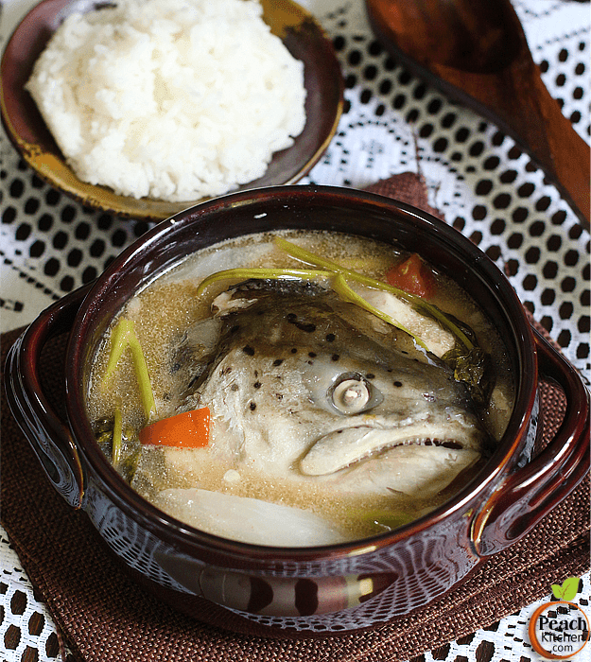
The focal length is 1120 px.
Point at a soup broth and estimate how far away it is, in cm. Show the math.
Location: (299, 390)
Opposite edges: (87, 397), (511, 382)
Apparent size = sqrt((511 - 87)^2 + (397 - 382)^2) = 424 px
Real size ≈ 17.9 cm
Distance = focal length * real size / apparent size = 1120 * 17.9 / 424 = 47.3 cm
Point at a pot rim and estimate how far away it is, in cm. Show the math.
Location: (326, 551)
Opposite edges: (69, 396), (534, 358)
Apparent size = sqrt((534 - 69)^2 + (396 - 358)^2) = 467 px
Real size ≈ 18.3 cm
Distance = focal length * real size / apparent size = 1120 * 18.3 / 467 = 43.9 cm
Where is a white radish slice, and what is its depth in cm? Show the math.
Location: (249, 518)
Opposite edges: (158, 499), (349, 539)
Apparent size = sqrt((349 - 158)^2 + (539 - 499)^2) = 195 px
Real size ≈ 7.9 cm
Distance = focal length * real size / apparent size = 1120 * 7.9 / 195 = 45.4 cm
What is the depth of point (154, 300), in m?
0.51
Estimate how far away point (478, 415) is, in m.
0.47
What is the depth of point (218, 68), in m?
0.64
